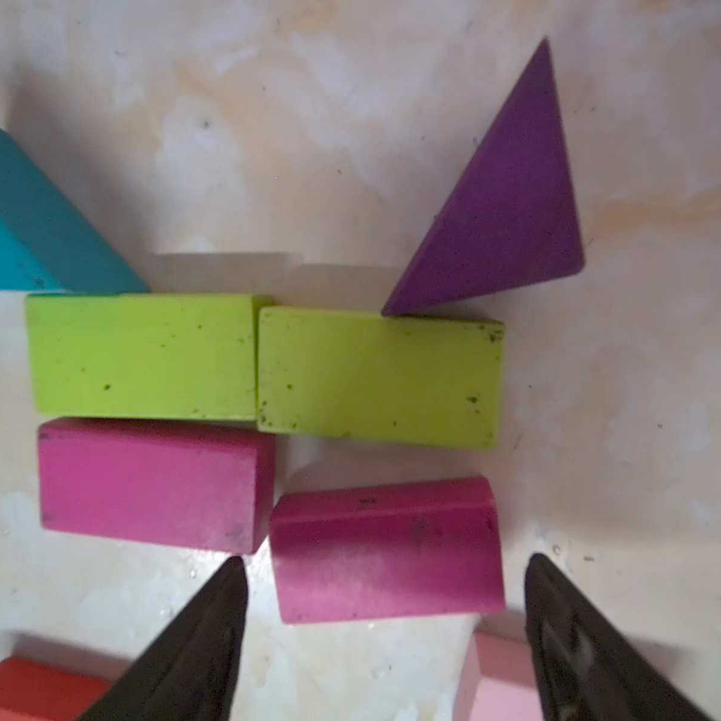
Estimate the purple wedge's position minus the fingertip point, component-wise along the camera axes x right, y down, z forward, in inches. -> 0.9, -3.1, -0.7
